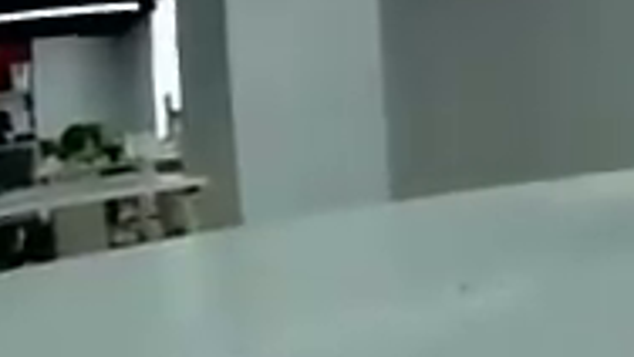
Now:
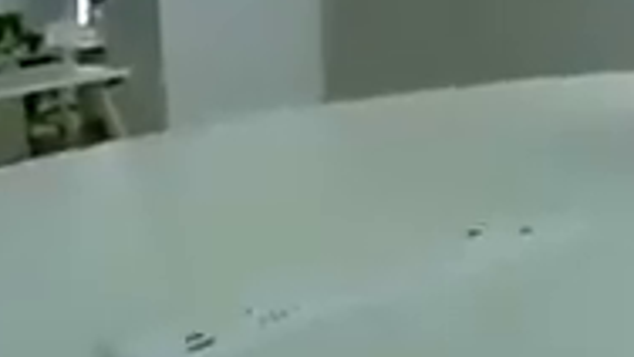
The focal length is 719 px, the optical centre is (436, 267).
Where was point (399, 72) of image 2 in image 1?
[463, 176]
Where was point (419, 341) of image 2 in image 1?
[401, 355]
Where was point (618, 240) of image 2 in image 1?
[582, 290]
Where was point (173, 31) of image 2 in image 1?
[246, 141]
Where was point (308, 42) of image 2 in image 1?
[374, 149]
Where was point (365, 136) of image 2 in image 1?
[403, 226]
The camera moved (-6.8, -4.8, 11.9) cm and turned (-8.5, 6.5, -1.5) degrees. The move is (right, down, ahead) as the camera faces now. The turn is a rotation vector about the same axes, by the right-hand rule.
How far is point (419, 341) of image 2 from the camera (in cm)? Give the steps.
Same point in image 1: (401, 355)
Lens distortion: small
Without the rotation = (401, 355) rotated by (8.5, -6.5, 1.5) degrees = (318, 246)
Disparity in x = 318 - 419 = -101 px
Pixels from centre = 318 - 436 = -118 px
Depth = (focal length * move right - pixels from centre * move ahead) / disparity = (719 * (-6.8) - (-118) * 11.9) / (-101) = (-4889.2 - (-1404.2)) / (-101) = -3485 / (-101) = 34.5 cm
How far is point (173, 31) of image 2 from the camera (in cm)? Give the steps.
Same point in image 1: (246, 141)
Lens distortion: too large to triangulate
Estimated depth: about 229.7 cm
